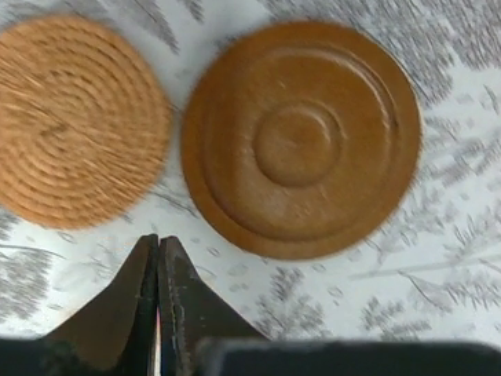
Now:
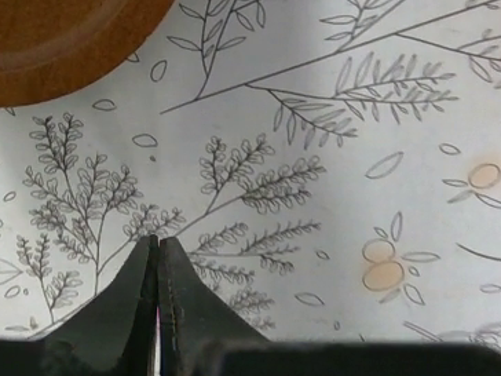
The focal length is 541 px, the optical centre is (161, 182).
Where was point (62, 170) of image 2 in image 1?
[282, 300]
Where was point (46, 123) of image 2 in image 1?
[282, 271]
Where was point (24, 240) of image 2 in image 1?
hidden
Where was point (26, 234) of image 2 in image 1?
hidden
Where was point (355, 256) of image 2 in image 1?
out of view
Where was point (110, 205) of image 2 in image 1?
[303, 327]
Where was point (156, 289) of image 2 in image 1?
on the gripper
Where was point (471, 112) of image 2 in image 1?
out of view
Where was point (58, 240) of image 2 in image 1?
hidden
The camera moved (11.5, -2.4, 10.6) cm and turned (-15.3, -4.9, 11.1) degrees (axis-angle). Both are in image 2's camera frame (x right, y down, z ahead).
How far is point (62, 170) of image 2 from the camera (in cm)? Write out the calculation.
Same point in image 1: (282, 300)
Lens distortion: small
Without the rotation = (282, 300) rotated by (15.3, 4.9, -11.1) degrees = (336, 125)
Shift in x = 336 - 62 = 274 px
Pixels from centre = 336 - 161 = 175 px
Depth = (focal length × move right - pixels from centre × move ahead) / shift = (541 × 11.5 - 175 × 10.6) / 274 = (6221.5 - 1855) / 274 = 4366.5 / 274 = 15.9 cm
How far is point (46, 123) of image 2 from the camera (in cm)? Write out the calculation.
Same point in image 1: (282, 271)
Lens distortion: small
Without the rotation = (282, 271) rotated by (15.3, 4.9, -11.1) degrees = (332, 97)
Shift in x = 332 - 46 = 286 px
Pixels from centre = 332 - 161 = 171 px
Depth = (focal length × move right - pixels from centre × move ahead) / shift = (541 × 11.5 - 171 × 10.6) / 286 = (6221.5 - 1812.6) / 286 = 4408.9 / 286 = 15.4 cm
